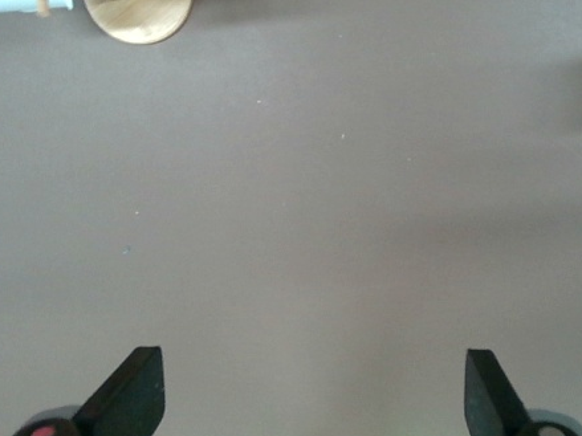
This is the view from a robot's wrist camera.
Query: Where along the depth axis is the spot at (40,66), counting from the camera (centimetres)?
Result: 63.5 centimetres.
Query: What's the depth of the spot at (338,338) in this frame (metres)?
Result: 0.679 metres.
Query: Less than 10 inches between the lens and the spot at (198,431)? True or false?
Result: False.
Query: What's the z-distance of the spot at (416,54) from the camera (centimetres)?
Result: 58.4 centimetres.
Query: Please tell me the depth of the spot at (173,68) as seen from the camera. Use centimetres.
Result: 61.9 centimetres.
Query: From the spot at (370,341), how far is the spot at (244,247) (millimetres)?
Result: 205 millimetres.
